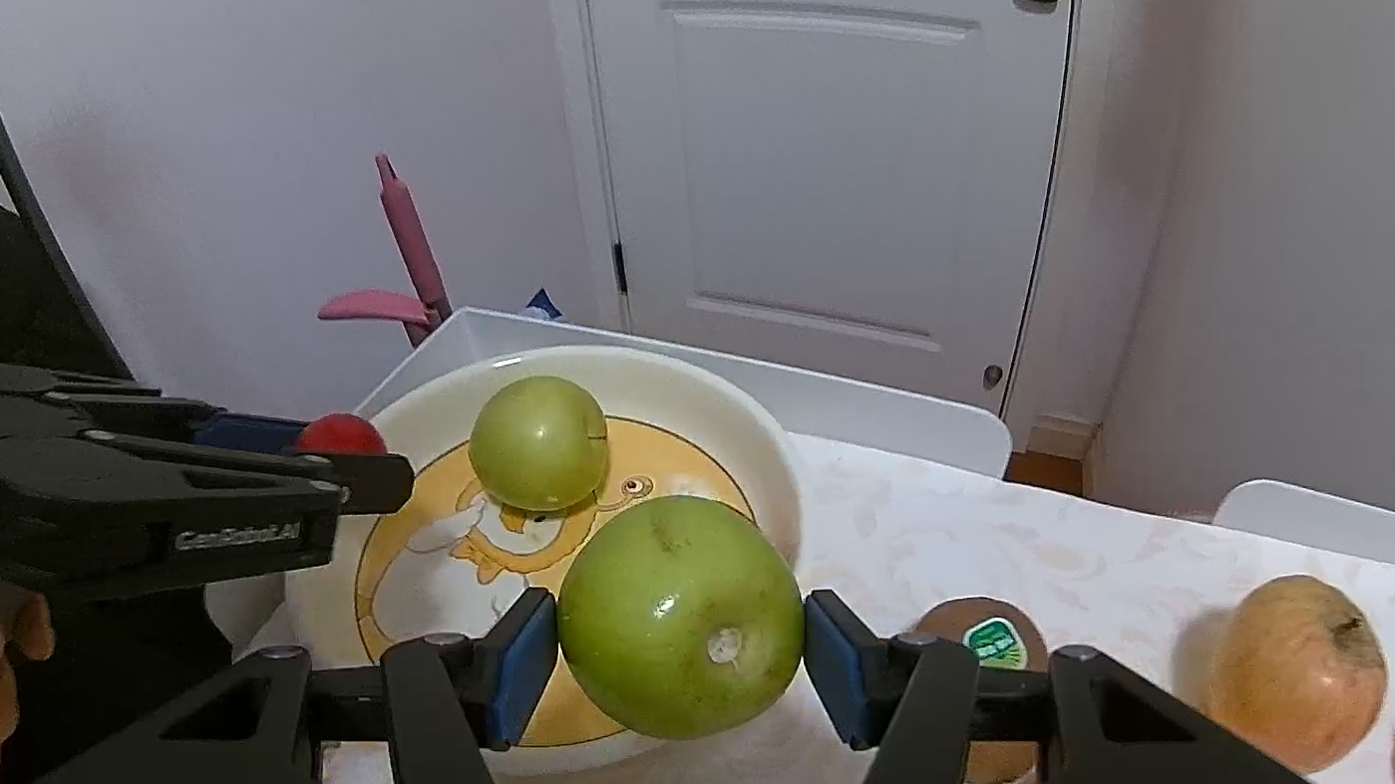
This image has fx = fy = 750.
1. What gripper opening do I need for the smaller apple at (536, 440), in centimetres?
The smaller apple at (536, 440): about 5.6 centimetres.
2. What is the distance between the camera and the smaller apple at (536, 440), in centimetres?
About 27.7 centimetres from the camera.
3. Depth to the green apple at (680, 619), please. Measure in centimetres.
It's roughly 11.9 centimetres from the lens.
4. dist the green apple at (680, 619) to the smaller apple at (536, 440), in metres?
I get 0.169 metres.
